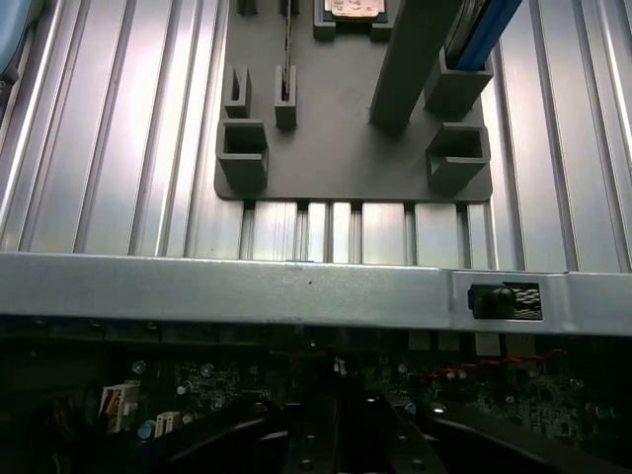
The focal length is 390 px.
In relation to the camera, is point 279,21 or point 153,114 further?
point 279,21

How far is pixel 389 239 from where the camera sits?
0.285 metres

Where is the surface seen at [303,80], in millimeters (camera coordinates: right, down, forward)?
(-9, -132, 318)

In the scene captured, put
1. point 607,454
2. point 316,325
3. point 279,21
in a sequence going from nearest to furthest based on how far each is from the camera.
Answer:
point 316,325
point 607,454
point 279,21

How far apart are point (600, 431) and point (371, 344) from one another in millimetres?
192

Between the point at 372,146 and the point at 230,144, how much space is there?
0.355 ft

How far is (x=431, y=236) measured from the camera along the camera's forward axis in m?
0.286

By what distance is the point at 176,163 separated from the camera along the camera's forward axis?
0.300 meters

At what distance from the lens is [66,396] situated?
177 mm

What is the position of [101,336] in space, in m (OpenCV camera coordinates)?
(-0.077, 0.034, 0.139)

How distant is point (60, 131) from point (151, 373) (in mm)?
208

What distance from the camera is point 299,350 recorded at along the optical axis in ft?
0.451

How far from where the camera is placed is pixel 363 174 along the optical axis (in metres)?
0.296

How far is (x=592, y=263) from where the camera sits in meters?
0.282

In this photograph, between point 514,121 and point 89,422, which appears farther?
point 514,121

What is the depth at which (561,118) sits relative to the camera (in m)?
0.317

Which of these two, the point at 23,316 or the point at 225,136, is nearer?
the point at 23,316

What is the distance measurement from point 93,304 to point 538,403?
0.251 metres

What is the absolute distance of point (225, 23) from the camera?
34.1cm

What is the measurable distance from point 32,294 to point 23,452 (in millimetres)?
114

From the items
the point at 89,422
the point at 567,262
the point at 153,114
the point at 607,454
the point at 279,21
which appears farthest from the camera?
the point at 279,21

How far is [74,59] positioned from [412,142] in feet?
0.956

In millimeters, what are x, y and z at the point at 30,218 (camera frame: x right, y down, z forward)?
(-211, -17, 284)
